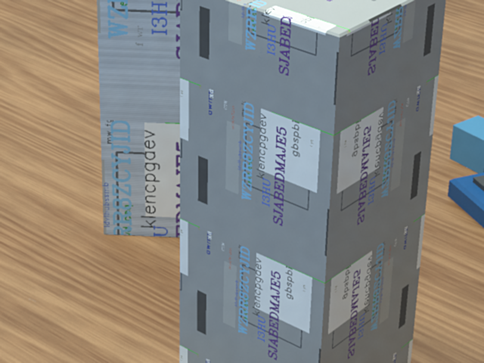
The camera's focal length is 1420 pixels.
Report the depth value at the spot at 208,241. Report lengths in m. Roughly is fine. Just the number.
0.58
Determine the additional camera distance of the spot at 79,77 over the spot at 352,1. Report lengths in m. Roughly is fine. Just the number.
0.42
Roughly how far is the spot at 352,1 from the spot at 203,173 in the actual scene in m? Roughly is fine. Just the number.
0.10
